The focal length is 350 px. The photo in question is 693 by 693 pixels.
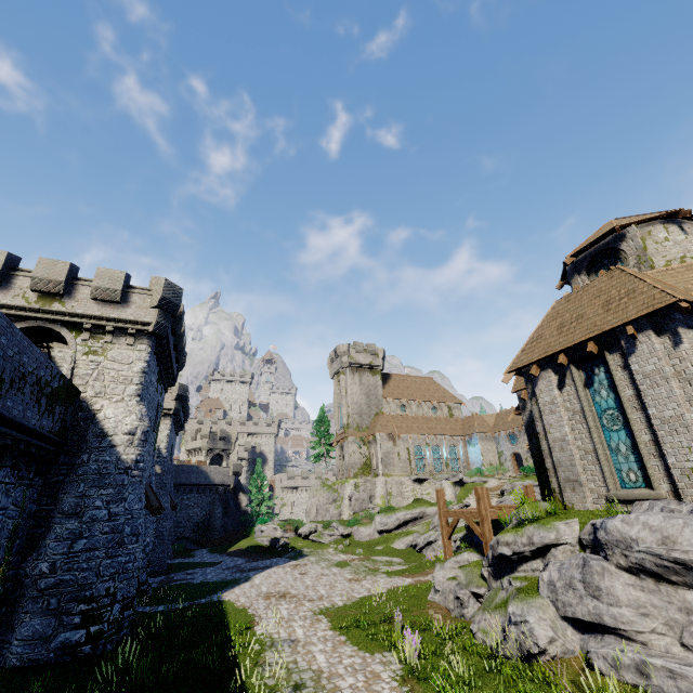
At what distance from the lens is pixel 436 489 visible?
60.1ft

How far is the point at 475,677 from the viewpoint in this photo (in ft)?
31.8

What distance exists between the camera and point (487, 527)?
15031 millimetres

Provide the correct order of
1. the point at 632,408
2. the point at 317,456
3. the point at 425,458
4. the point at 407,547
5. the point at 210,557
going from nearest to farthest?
1. the point at 632,408
2. the point at 407,547
3. the point at 210,557
4. the point at 425,458
5. the point at 317,456

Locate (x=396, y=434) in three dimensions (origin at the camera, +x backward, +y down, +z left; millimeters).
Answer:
(-49594, 12631, -7207)

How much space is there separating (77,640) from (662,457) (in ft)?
70.6

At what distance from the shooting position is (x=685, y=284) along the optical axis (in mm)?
13547

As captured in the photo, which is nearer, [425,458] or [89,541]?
[89,541]

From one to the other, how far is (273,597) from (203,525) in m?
36.5

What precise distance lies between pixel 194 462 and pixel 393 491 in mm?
31650

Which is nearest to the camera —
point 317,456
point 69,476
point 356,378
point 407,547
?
point 69,476

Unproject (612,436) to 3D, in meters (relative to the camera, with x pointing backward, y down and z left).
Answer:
(-12.45, 3.25, -9.55)

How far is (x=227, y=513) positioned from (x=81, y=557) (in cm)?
4178

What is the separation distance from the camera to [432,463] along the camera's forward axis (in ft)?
164

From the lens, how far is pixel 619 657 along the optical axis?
26.6 ft

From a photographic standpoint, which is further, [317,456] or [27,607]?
[317,456]

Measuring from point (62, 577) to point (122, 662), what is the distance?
4.11 meters

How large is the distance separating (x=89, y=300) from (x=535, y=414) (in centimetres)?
2264

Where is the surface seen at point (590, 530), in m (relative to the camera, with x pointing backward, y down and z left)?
(-10.91, 5.78, -7.69)

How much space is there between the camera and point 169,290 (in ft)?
64.6

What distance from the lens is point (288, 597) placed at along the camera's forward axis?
733 inches

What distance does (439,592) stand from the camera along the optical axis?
1648 centimetres

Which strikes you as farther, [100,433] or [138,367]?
[138,367]
